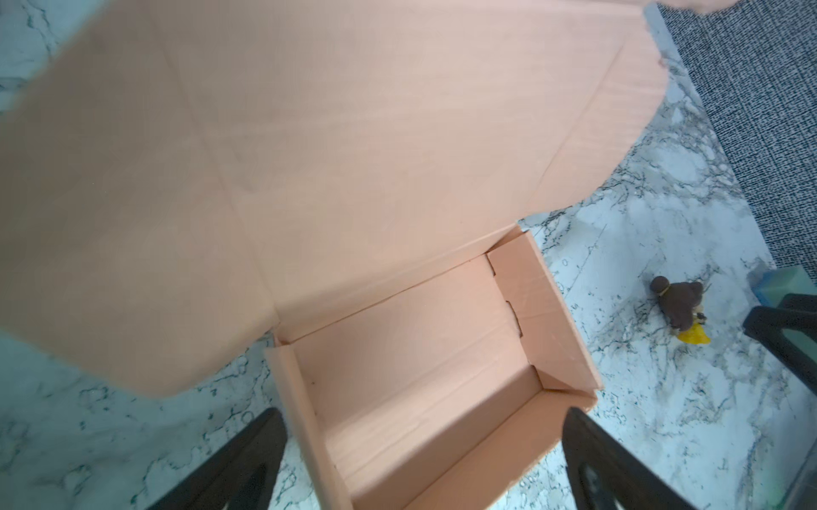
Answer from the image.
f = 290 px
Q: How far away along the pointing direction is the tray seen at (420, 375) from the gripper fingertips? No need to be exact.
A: I'd say 6 cm.
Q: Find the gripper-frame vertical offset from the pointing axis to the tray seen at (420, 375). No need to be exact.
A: Go 5 cm down.
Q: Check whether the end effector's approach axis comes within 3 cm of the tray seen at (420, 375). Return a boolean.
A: False
